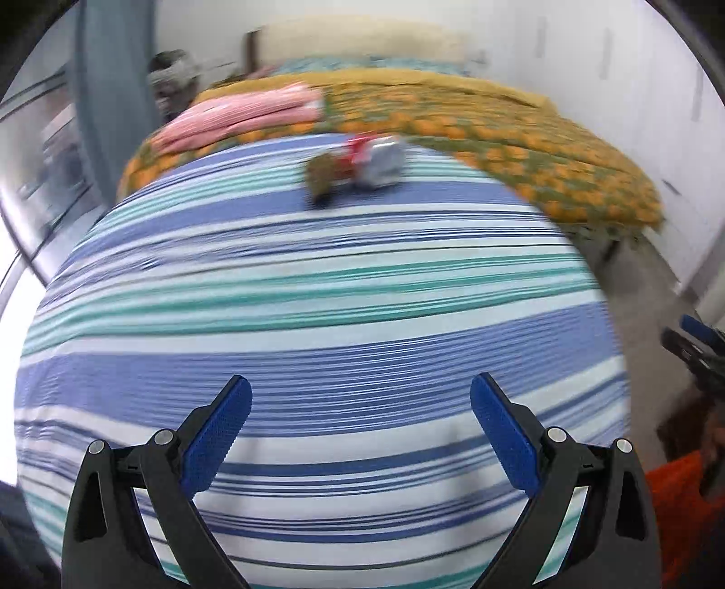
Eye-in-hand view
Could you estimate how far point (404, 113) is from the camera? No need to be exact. Roughly 0.46 m from the viewpoint.
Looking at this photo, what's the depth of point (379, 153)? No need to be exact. 0.24 m, roughly.
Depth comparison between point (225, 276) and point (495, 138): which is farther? point (495, 138)
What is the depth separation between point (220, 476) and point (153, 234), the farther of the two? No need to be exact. My estimate is 0.13 m.
